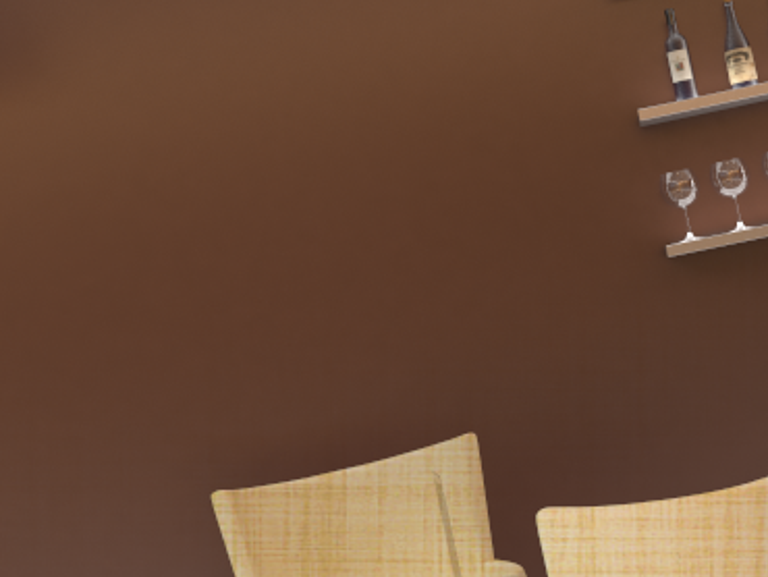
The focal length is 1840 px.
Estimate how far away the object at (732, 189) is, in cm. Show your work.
Opposite edges: (726, 160), (741, 231)
Actual span ≈ 22.5 cm
Apparent span = sqrt((741 - 726)^2 + (231 - 160)^2) = 73 px
Distance from the camera = focal length * actual span / apparent span = 1840 * 22.5 / 73 = 567.1 cm
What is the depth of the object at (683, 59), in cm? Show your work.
Opposite edges: (668, 9), (687, 99)
Actual span ≈ 28.4 cm
Apparent span = sqrt((687 - 668)^2 + (99 - 9)^2) = 92 px
Distance from the camera = focal length * actual span / apparent span = 1840 * 28.4 / 92 = 568.0 cm
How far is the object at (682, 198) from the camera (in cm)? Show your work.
Opposite edges: (676, 169), (693, 240)
Actual span ≈ 22.6 cm
Apparent span = sqrt((693 - 676)^2 + (240 - 169)^2) = 73 px
Distance from the camera = focal length * actual span / apparent span = 1840 * 22.6 / 73 = 569.6 cm
